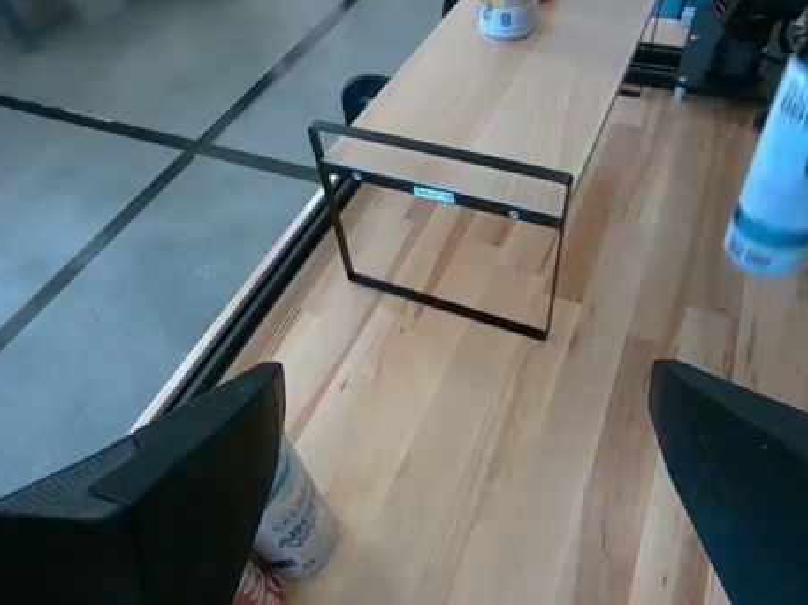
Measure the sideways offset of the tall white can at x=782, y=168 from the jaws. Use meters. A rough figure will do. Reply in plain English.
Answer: That's 0.21 m to the right.
